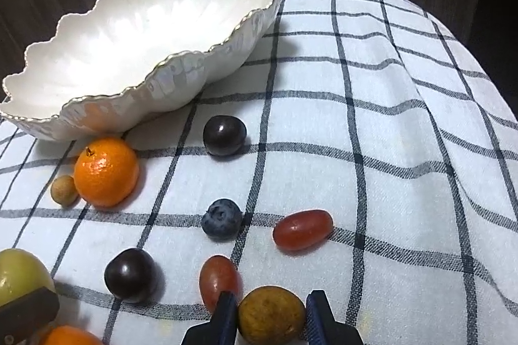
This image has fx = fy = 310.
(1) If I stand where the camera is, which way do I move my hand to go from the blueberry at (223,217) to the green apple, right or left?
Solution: left
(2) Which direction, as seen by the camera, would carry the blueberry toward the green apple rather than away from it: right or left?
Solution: left
